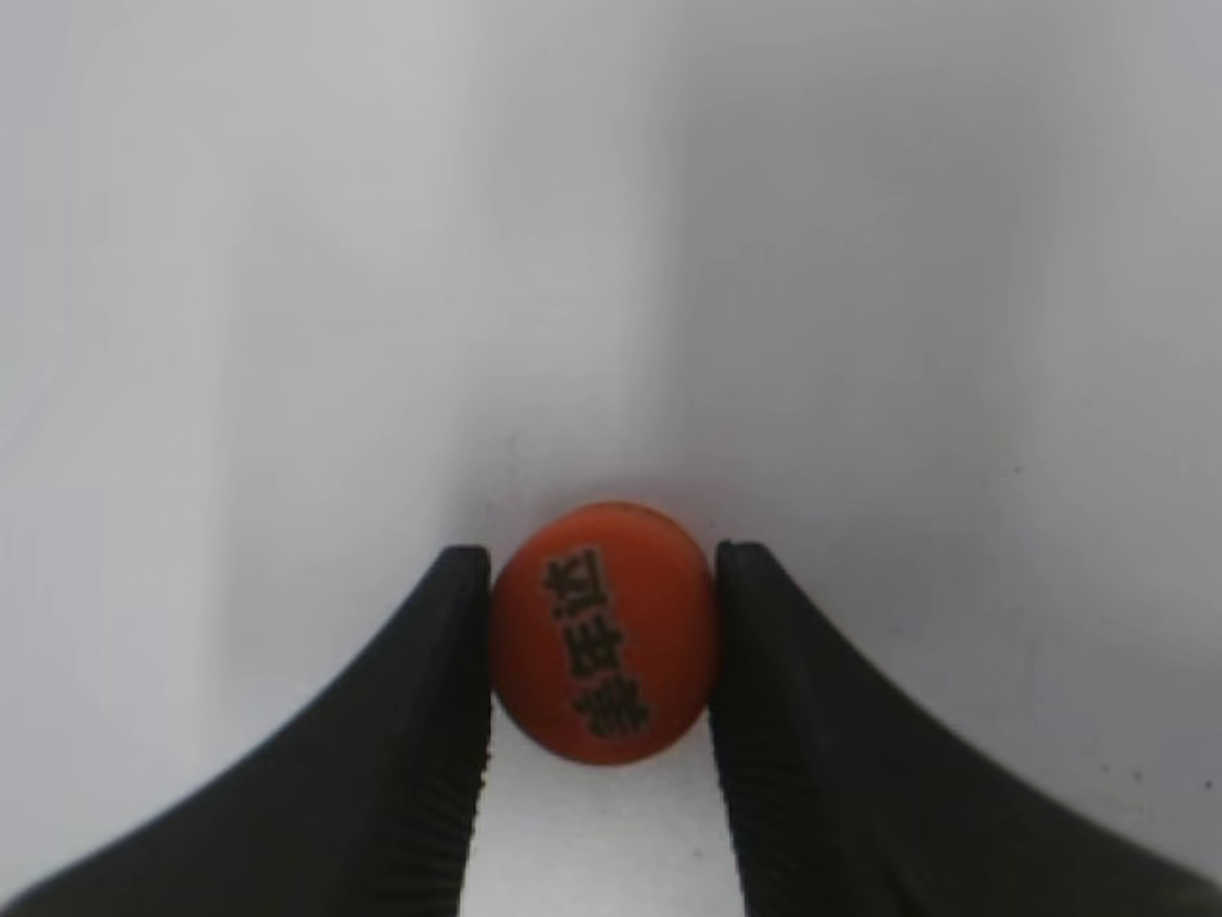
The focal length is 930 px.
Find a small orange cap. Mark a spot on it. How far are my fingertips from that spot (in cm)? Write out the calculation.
Where the fingertips would meet: pixel (606, 620), depth ≈ 12.1 cm
Small orange cap: pixel (604, 616), depth ≈ 11.0 cm
Forward = object depth - fingertip depth = 11.0 - 12.1 = -1.1 cm
Right of the fingertips ≈ 0.0 cm
Down from the fingertips ≈ -0.3 cm
Straight-line distance = √(forward² + right² + down²) = √((-1.1)² + 0.0² + (-0.3)²) = 1.1 cm
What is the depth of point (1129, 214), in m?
0.122
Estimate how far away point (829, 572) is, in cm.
12.7
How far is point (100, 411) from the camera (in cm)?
13.9
